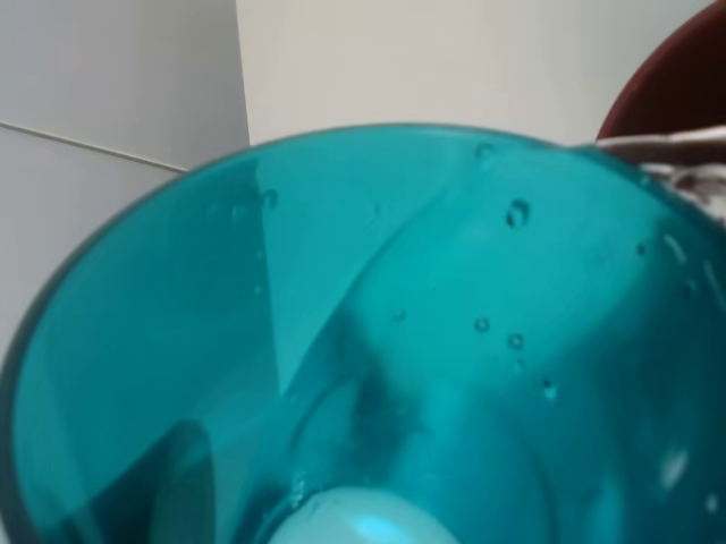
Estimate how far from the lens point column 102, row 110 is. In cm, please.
About 55.6 centimeters.

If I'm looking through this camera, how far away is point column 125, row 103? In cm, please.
Approximately 57.1 centimeters.

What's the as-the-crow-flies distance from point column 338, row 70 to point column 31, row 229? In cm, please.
Around 24.3 centimeters, point to point.

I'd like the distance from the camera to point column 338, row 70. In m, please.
That's 0.430 meters.

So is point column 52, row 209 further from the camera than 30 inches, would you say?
nope

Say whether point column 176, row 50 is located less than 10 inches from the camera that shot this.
nope

